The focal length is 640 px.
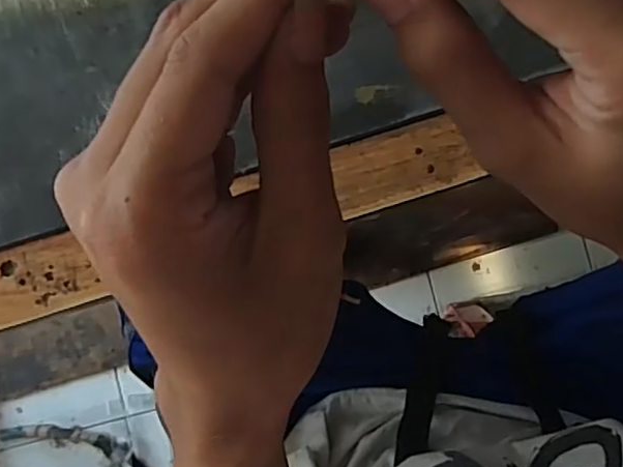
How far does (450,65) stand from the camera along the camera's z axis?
150 mm

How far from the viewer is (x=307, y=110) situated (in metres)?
0.158

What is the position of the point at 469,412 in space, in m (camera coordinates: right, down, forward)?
(0.124, 0.138, 0.479)

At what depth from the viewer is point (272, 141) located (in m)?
0.159

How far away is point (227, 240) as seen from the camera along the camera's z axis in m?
0.155

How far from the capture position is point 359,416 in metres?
0.500

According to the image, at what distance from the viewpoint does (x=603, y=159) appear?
0.483ft

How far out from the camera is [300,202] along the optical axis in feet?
0.533

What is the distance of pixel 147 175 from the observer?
0.143 meters

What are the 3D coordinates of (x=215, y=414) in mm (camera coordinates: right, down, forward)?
(-27, 53, 191)

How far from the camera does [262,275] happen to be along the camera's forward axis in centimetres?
16.2

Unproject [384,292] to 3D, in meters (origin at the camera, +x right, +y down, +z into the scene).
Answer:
(0.141, 0.108, 1.161)
